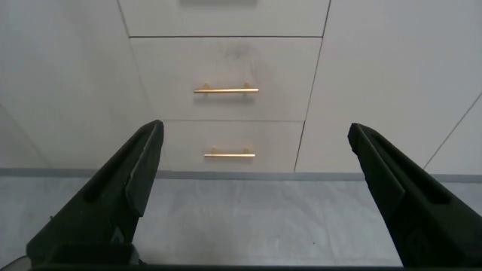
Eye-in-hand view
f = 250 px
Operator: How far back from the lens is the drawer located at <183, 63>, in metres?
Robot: 0.547 m.
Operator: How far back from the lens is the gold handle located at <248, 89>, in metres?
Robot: 0.577 m.
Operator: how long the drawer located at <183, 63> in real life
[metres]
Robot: 0.399 m.
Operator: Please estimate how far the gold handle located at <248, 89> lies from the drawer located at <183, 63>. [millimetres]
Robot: 159 mm.
